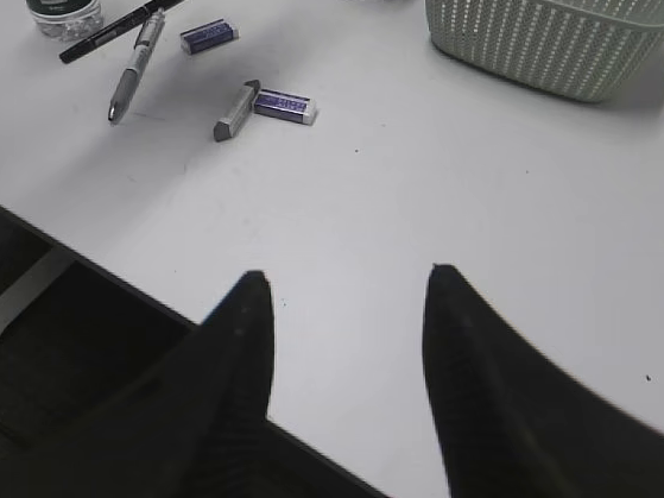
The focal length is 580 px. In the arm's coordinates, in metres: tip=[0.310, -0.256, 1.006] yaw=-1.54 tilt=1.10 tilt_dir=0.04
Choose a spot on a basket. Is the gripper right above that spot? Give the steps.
Basket: at (564, 10)
Spot straight below the gripper: below the picture
Offset right in the picture ~ 0.158 m
Offset up in the picture ~ 0.312 m
Picture right, in the arm's axes = (cos(yaw), sin(yaw)) = (cos(-1.54), sin(-1.54)) = (0.031, -1.000)
Picture up, in the arm's axes = (-sin(yaw), cos(yaw)) = (1.000, 0.031)
Move = offset right * picture right + offset up * picture up = 0.158 * (0.031, -1.000) + 0.312 * (1.000, 0.031) = (0.317, -0.148) m
Goal = tip + move = (0.310, -0.256) + (0.317, -0.148) = (0.627, -0.404) m
Length of the move = sqrt(0.317**2 + (-0.148)**2) = 0.350 m
Lined up (within 0.02 m)? 0.350 >= 0.02, so no
